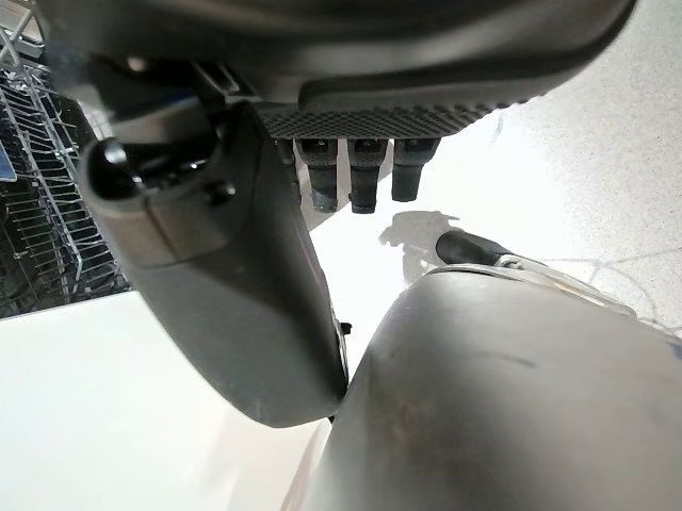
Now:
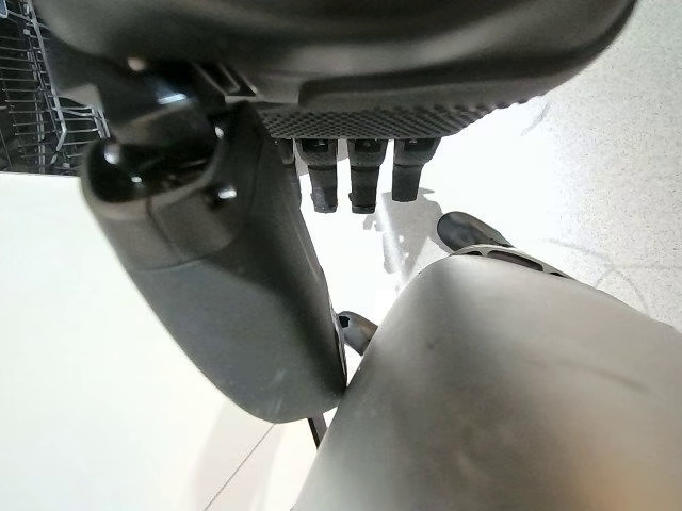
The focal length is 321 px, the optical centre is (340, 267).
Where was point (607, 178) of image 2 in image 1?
[577, 180]
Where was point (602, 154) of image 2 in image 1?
[564, 161]
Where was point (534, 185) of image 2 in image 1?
[510, 203]
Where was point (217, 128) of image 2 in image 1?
on the gripper
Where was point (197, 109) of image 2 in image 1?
on the gripper
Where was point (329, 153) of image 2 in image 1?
on the gripper
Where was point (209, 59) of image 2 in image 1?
on the gripper
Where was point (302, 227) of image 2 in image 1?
on the gripper
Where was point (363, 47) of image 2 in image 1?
on the gripper
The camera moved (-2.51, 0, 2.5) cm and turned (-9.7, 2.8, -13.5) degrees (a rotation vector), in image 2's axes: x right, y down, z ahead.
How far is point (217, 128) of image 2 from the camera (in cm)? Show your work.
Match in image 1: it moves with the camera, so can't triangulate
Estimated depth ~ 5.1 cm
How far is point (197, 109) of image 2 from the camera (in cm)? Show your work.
Match in image 1: it moves with the camera, so can't triangulate
Estimated depth ~ 4.9 cm
